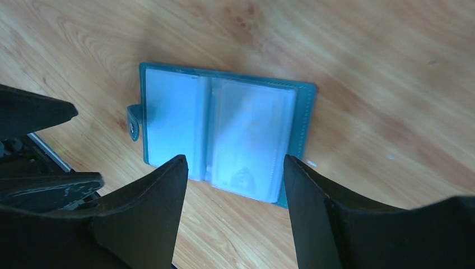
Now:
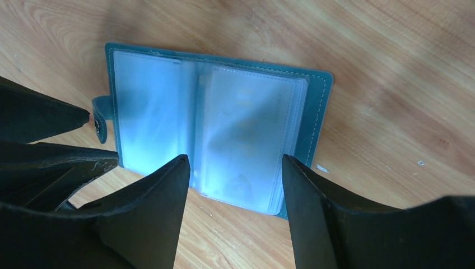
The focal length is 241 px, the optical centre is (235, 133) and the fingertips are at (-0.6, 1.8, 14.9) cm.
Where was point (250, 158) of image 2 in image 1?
[252, 154]
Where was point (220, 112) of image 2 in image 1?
[228, 117]
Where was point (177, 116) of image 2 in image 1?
[194, 121]
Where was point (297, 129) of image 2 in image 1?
[288, 129]
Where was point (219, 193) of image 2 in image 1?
[227, 184]
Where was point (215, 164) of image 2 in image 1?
[224, 159]
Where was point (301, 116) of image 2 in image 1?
[291, 119]
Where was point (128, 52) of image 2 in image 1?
[157, 70]
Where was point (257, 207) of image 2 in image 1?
[258, 196]
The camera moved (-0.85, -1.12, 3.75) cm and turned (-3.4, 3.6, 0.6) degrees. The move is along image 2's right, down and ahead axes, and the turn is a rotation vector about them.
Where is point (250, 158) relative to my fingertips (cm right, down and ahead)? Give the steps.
Same point in image 1: (252, 154)
Lens distortion: small
Without the rotation = (252, 154) rotated by (3.4, -3.6, -0.6) degrees = (237, 140)
Shift in y = 140 - 158 = -18 px
Pixels from centre = 140 - 133 = 7 px
Depth = (focal length × move down - pixels from centre × move ahead) / shift = (241 × (-1.12) - 7 × 3.75) / (-18) = (-269.92 - 26.25) / (-18) = -296.17 / (-18) = 16.5 cm
Right of the camera = (x - centre x) × depth / focal length = (250 - 235) × 16.5 / 241 = 1.0 cm
Down from the camera = (y - centre y) × depth / focal length = (158 - 133) × 16.5 / 241 = 1.7 cm
From the fingertips = (right, down, depth) - fingertips = (1.0, 1.7, 16.5) - (-0.6, 1.8, 14.9) = (1.6, -0.1, 1.6) cm
Would closing now pinch that exact spot? maybe
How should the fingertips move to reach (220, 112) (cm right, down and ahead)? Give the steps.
Same point in image 1: (228, 117)
Lens distortion: small
Without the rotation = (228, 117) rotated by (3.4, -3.6, -0.6) degrees = (212, 103)
Shift in y = 103 - 112 = -9 px, too small to triangulate
Depth by eye ≈ 15.6 cm
Right of the camera = (x - centre x) × depth / focal length = (220 - 235) × 15.6 / 241 = -1.0 cm
Down from the camera = (y - centre y) × depth / focal length = (112 - 133) × 15.6 / 241 = -1.4 cm
From the fingertips = (right, down, depth) - fingertips = (-1.0, -1.4, 15.6) - (-0.6, 1.8, 14.9) = (-0.4, -3.2, 0.7) cm
Would closing now pinch that exact spot? no
